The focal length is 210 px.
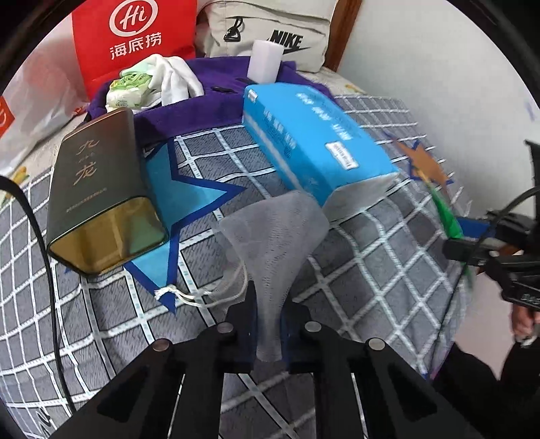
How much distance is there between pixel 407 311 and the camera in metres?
0.15

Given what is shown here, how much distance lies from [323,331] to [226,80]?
1.235ft

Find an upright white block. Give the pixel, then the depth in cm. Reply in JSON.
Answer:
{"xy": [267, 61], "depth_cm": 25.0}

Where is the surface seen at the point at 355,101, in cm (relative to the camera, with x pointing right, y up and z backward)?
(17.0, 25.4, -31.1)

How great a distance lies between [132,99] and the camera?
17.2 centimetres

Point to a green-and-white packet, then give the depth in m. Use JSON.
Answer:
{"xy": [130, 88], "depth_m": 0.162}

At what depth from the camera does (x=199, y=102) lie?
7.01 inches

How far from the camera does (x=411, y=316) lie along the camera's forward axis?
14.9cm

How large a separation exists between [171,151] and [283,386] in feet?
0.75

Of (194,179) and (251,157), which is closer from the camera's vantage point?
(194,179)

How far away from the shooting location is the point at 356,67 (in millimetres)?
490

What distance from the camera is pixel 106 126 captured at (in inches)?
4.41

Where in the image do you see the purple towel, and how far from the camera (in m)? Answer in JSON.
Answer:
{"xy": [203, 108], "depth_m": 0.185}

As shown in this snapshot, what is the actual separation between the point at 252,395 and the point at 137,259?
0.417 ft

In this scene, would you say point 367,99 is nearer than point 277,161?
No

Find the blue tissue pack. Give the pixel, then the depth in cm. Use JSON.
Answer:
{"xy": [314, 142], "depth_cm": 13.9}

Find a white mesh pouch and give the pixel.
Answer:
(277, 230)

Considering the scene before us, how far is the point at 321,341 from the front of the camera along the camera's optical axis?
0.225ft

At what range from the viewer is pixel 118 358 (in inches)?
3.76

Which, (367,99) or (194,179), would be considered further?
(367,99)

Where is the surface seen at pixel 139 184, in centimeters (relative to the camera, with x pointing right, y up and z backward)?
(-7.0, 2.7, -9.7)

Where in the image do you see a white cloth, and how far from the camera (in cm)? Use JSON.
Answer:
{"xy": [172, 78], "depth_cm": 16.7}

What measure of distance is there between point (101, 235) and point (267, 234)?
9.9 cm
